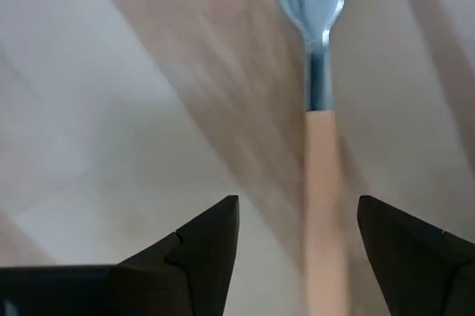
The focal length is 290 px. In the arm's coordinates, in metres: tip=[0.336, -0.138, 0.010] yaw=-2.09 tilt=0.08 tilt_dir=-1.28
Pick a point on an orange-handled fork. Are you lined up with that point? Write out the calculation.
Orange-handled fork: pixel (322, 200)
Where the gripper would land: (297, 200)
Gap right in the picture ≈ 0.008 m
Gap up in the picture ≈ 0.001 m
Picture right, in the arm's axes = (cos(yaw), sin(yaw)) = (cos(-2.09), sin(-2.09)) = (-0.496, -0.868)
Picture up, in the arm's axes = (-sin(yaw), cos(yaw)) = (0.868, -0.496)
Move = gap right × picture right + gap up × picture up = 0.008 × (-0.496, -0.868) + 0.001 × (0.868, -0.496) = (-0.003, -0.007) m
New position = tip + move = (0.336, -0.138) + (-0.003, -0.007) = (0.333, -0.145) m
Length of the move = √((-0.003)² + (-0.007)²) = 0.008 m
Lined up (within 0.02 m)? 0.008 < 0.02, so yes
